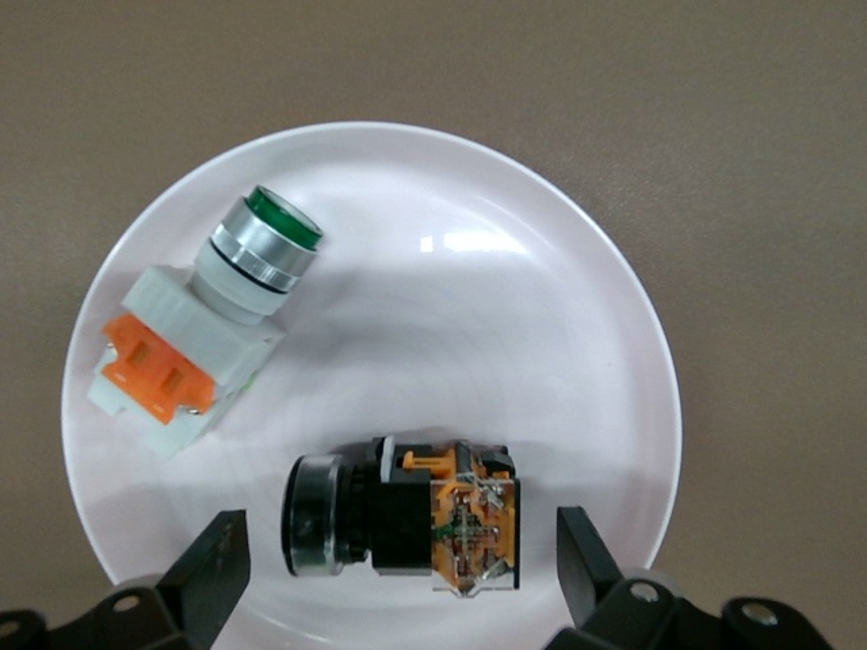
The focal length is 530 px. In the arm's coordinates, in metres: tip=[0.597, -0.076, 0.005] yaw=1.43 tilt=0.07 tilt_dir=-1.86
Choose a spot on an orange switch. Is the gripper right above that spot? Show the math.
Orange switch: pixel (403, 508)
Where the gripper would land: (401, 517)
Offset right in the picture ~ 0.003 m
Offset up in the picture ~ 0.010 m
Picture right, in the arm's axes = (cos(yaw), sin(yaw)) = (cos(1.43), sin(1.43)) = (0.140, 0.990)
Picture up, in the arm's axes = (-sin(yaw), cos(yaw)) = (-0.990, 0.140)
Move = offset right * picture right + offset up * picture up = 0.003 * (0.140, 0.990) + 0.010 * (-0.990, 0.140) = (-0.009, 0.004) m
Target = tip + move = (0.597, -0.076) + (-0.009, 0.004) = (0.588, -0.072) m
Length of the move = sqrt((-0.009)**2 + 0.004**2) = 0.010 m
Lined up (within 0.02 m)? 0.010 < 0.02, so yes
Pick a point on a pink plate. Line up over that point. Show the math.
Pink plate: pixel (543, 313)
Where the gripper would land: (401, 517)
Offset right in the picture ~ 0.045 m
Offset up in the picture ~ 0.063 m
Picture right, in the arm's axes = (cos(yaw), sin(yaw)) = (cos(1.43), sin(1.43)) = (0.140, 0.990)
Picture up, in the arm's axes = (-sin(yaw), cos(yaw)) = (-0.990, 0.140)
Move = offset right * picture right + offset up * picture up = 0.045 * (0.140, 0.990) + 0.063 * (-0.990, 0.140) = (-0.056, 0.053) m
Target = tip + move = (0.597, -0.076) + (-0.056, 0.053) = (0.541, -0.023) m
Length of the move = sqrt((-0.056)**2 + 0.053**2) = 0.077 m
Lined up before moving (within 0.02 m)? 0.077 >= 0.02, so no
